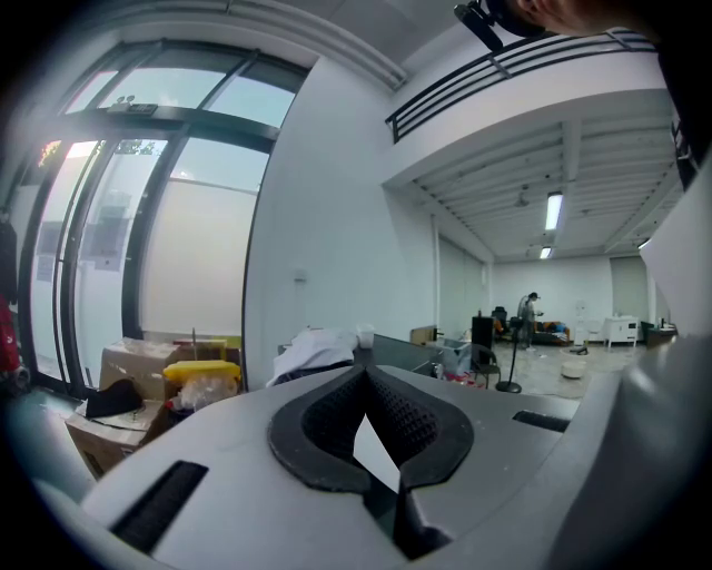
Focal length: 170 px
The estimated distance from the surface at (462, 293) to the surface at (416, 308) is 2.024m.
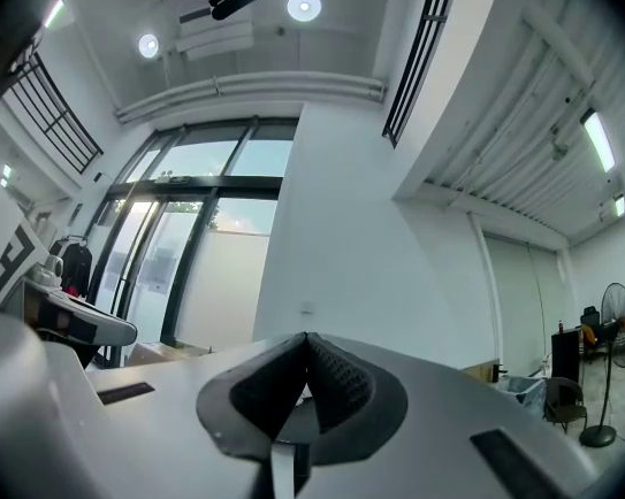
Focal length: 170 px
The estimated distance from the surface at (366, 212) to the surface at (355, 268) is 0.594m.
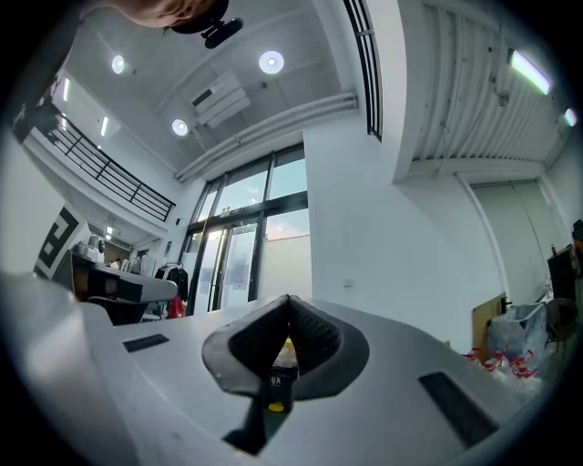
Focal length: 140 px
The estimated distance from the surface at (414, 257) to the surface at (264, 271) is 1.911m.
